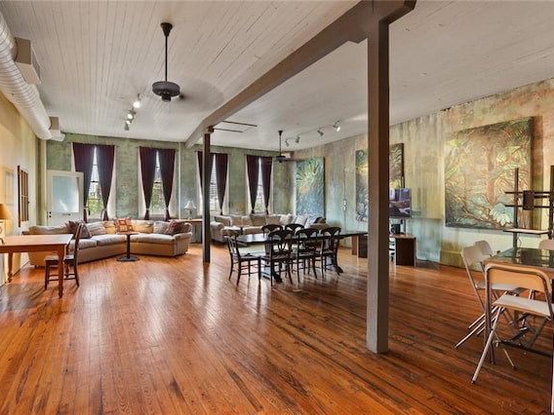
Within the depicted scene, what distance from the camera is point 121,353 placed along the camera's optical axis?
303 centimetres

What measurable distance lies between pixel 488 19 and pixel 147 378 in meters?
4.78

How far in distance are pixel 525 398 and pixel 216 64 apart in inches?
189

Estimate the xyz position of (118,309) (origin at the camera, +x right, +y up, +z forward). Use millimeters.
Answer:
(-2043, -1312, 4247)

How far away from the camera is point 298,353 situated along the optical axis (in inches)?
120

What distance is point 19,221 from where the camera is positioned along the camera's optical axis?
6433 mm

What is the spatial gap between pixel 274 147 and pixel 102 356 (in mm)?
9734

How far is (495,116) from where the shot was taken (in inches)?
242

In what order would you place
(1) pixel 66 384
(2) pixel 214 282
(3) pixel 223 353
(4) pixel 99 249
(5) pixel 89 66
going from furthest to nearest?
(4) pixel 99 249, (2) pixel 214 282, (5) pixel 89 66, (3) pixel 223 353, (1) pixel 66 384

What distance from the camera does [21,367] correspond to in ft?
8.98

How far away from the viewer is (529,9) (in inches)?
134

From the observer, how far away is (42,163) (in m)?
8.80

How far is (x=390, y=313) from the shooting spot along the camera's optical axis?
4144mm

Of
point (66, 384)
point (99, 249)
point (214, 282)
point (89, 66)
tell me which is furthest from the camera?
point (99, 249)

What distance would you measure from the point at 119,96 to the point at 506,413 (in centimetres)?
676

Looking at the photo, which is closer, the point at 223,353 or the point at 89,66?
the point at 223,353

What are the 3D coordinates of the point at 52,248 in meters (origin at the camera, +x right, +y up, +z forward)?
(-3.21, -0.59, 4.68)

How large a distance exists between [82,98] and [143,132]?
124 inches

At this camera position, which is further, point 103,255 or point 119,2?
point 103,255

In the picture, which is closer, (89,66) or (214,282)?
(89,66)

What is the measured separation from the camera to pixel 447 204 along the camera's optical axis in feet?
23.2

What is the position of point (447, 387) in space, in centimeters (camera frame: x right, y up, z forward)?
(127, -134, 251)

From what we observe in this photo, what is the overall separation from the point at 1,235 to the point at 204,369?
4.72 metres
